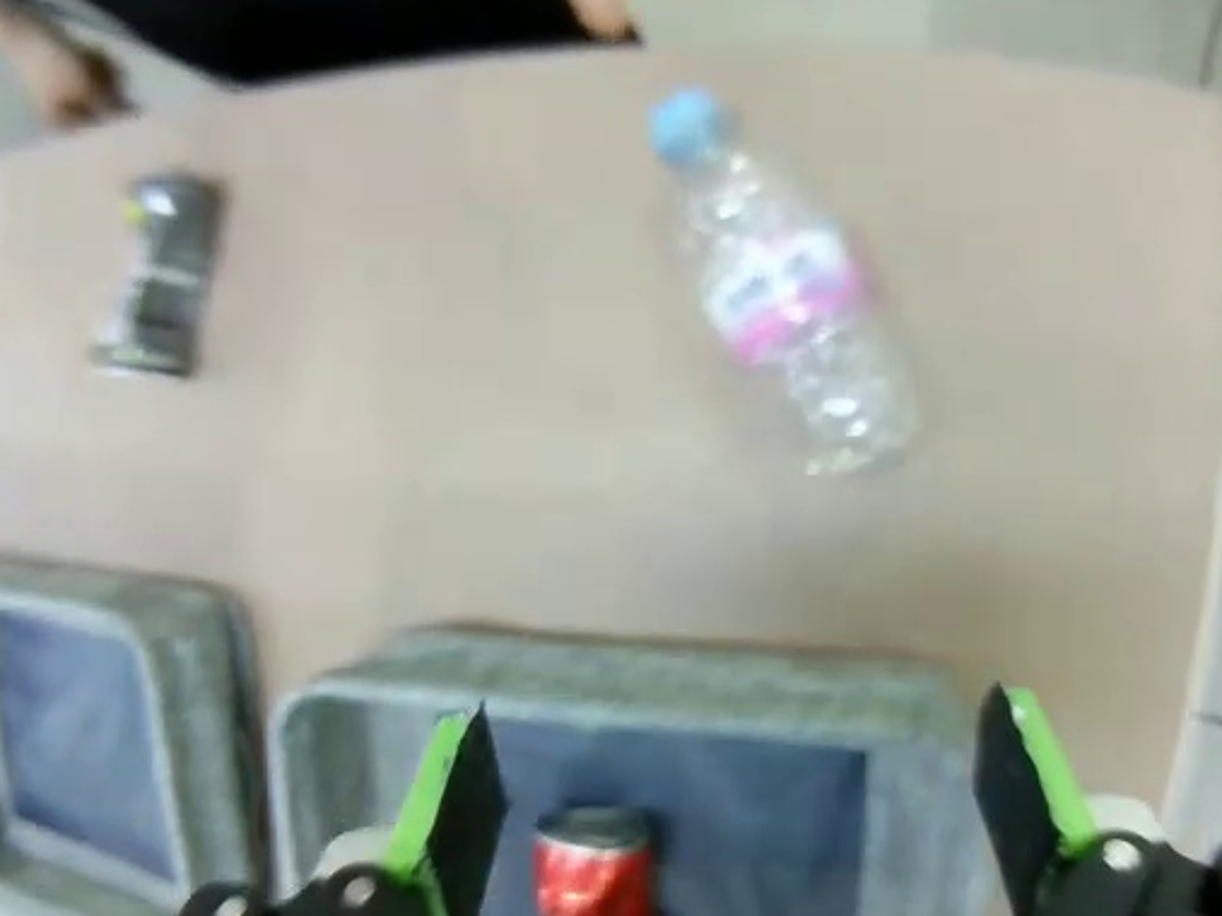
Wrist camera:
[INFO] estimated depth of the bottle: 32.9 cm
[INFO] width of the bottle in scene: 6.6 cm
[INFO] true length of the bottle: 17.6 cm
